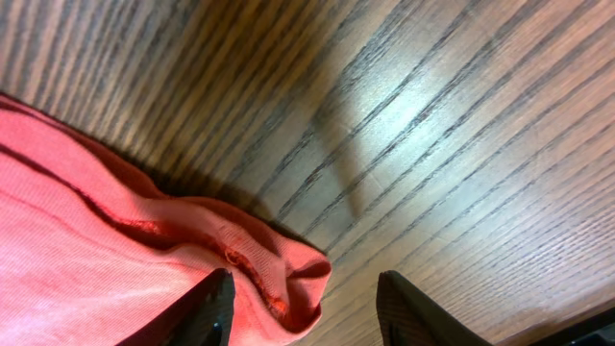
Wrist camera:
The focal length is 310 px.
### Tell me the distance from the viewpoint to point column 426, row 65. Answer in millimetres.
around 77 mm

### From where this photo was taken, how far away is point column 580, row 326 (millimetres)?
around 168 mm

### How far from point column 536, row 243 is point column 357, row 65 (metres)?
around 0.109 m

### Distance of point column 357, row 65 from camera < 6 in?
yes

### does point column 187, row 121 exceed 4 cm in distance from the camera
yes

